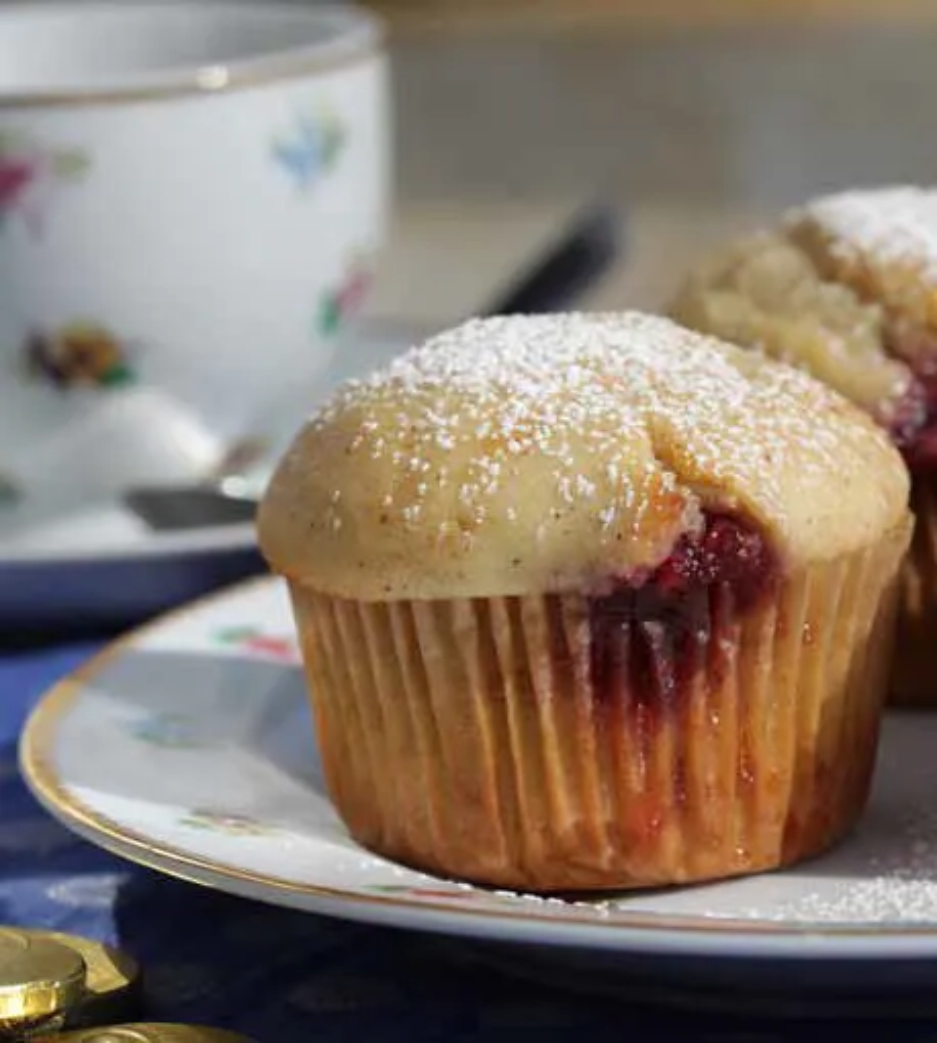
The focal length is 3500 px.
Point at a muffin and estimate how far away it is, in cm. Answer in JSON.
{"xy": [592, 602], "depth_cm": 36.5}
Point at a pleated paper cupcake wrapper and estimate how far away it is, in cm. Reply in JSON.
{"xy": [606, 759], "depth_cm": 37.5}
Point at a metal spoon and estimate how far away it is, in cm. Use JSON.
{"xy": [520, 297], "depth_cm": 56.5}
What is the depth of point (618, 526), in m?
0.362
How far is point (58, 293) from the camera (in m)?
0.510
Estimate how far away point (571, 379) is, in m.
0.379
